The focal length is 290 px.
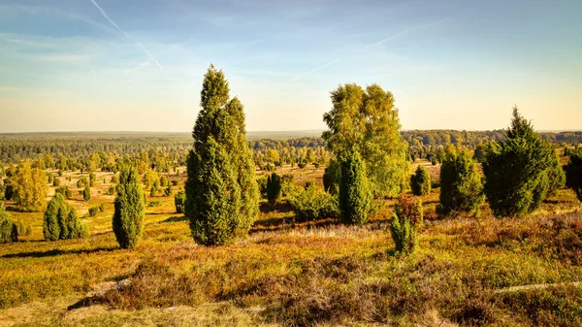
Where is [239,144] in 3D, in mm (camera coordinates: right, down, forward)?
(-2709, -1013, 15195)

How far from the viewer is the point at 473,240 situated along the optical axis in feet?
39.7

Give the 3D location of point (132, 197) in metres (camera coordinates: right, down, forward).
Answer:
(-9.30, 1.99, 17.08)

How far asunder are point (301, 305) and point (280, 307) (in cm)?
52

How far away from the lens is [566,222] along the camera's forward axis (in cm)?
1184

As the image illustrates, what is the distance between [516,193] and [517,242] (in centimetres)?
663

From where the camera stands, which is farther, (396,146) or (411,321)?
(396,146)

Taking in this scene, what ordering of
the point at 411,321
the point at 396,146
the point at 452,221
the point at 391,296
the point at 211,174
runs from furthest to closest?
the point at 396,146 > the point at 452,221 > the point at 211,174 > the point at 391,296 > the point at 411,321

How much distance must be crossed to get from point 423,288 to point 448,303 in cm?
65

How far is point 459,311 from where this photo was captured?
612 centimetres

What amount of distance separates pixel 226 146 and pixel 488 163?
586 inches

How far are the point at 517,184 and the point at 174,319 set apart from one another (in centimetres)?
1772

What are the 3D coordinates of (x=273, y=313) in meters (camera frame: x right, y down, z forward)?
(-0.41, 3.47, 6.72)

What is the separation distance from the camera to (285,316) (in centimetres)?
658

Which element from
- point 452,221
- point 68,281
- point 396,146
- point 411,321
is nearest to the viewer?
point 411,321

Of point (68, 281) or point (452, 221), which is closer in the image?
point (68, 281)

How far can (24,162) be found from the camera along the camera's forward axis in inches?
2726

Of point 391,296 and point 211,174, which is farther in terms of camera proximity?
point 211,174

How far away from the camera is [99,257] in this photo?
47.5ft

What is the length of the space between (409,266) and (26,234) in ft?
155

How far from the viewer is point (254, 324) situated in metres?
6.29

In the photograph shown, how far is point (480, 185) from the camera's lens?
1986 cm

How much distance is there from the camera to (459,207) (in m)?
19.6
